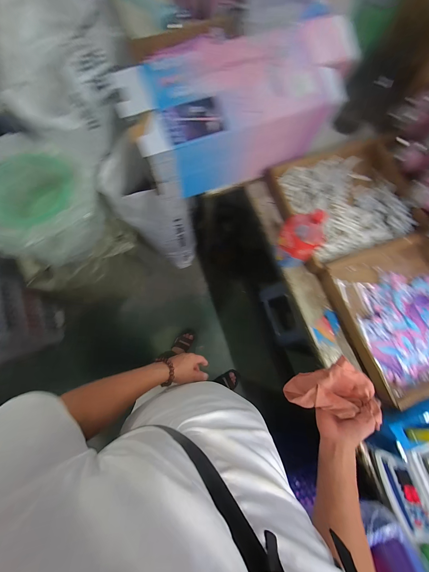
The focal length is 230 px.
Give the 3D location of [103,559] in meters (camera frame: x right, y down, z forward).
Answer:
(-0.065, 0.159, 0.131)

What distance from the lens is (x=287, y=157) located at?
2.343ft

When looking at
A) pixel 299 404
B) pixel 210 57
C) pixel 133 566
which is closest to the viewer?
pixel 133 566

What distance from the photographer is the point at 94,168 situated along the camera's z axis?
0.799 metres

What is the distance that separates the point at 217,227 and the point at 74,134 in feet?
2.107

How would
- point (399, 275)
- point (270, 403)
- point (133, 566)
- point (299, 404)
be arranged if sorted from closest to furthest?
point (133, 566)
point (299, 404)
point (399, 275)
point (270, 403)

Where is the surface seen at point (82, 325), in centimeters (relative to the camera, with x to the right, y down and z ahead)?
(-78.9, 23.9, 134.6)

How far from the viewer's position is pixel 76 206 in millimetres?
799

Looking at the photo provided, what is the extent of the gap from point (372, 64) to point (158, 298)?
135.9 centimetres

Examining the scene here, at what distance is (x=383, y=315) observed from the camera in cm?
62.2

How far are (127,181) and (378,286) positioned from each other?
100.4cm

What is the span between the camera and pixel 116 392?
384mm

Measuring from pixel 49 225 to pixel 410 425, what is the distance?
115.3cm

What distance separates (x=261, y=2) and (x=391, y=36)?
543 millimetres

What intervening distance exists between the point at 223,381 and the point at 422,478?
2.789 feet

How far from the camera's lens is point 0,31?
66.4 cm

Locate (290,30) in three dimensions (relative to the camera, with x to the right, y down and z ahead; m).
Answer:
(0.186, -0.626, 0.551)

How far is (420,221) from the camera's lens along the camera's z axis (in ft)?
2.166

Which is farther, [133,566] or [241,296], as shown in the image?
[241,296]

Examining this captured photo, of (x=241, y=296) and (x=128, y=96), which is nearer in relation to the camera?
(x=128, y=96)

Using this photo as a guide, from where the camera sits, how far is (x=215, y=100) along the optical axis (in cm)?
52.2

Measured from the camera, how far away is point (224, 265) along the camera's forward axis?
4.482 ft

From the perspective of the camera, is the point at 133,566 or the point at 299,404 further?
the point at 299,404
